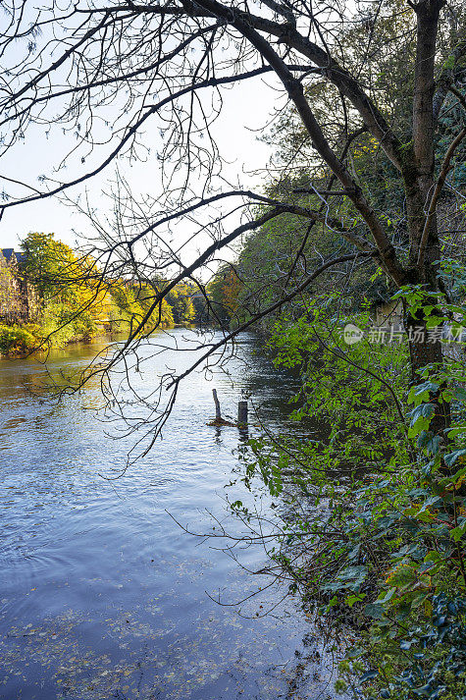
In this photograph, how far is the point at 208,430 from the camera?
15.2 meters

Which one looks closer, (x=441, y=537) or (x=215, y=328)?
(x=441, y=537)

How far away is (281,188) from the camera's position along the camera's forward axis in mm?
3739

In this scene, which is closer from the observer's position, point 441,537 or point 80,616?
point 441,537

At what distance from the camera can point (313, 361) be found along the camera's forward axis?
4.52 m

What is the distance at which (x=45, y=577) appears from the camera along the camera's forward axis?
23.9 ft

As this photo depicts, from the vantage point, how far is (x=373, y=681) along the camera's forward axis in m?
2.73

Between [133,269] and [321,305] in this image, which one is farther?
[321,305]

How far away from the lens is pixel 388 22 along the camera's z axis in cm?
460

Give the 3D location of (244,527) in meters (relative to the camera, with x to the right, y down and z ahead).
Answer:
(0.20, 2.94, 8.40)

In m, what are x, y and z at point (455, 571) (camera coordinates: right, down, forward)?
(0.95, 0.94, 2.16)

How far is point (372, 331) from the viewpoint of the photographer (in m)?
4.74

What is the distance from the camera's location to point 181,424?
1602 centimetres

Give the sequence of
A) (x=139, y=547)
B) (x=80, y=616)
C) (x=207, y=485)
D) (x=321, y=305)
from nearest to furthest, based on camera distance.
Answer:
(x=321, y=305) < (x=80, y=616) < (x=139, y=547) < (x=207, y=485)

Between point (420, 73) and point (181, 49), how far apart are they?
1.49m

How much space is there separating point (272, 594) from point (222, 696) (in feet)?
5.93

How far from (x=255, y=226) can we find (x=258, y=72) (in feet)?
3.15

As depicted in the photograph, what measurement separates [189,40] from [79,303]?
174cm

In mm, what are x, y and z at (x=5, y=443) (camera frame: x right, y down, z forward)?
(-6472, 2640, 14381)

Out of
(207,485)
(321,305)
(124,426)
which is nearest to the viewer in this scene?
(321,305)

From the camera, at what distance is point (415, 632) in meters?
2.04

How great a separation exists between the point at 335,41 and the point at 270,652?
536cm

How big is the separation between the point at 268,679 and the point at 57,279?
4198 millimetres
